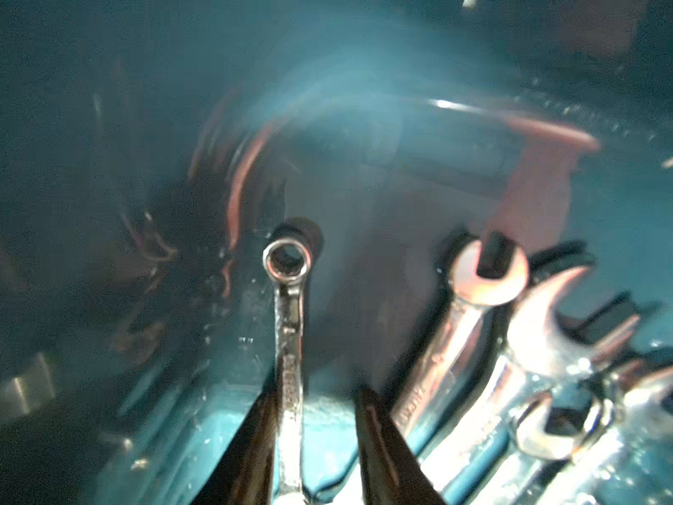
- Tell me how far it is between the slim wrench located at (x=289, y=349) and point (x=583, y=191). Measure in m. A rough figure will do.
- approx. 0.09 metres
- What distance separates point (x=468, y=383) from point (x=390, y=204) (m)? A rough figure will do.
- approx. 0.06 metres
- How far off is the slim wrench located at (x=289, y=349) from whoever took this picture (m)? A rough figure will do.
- approx. 0.08 metres
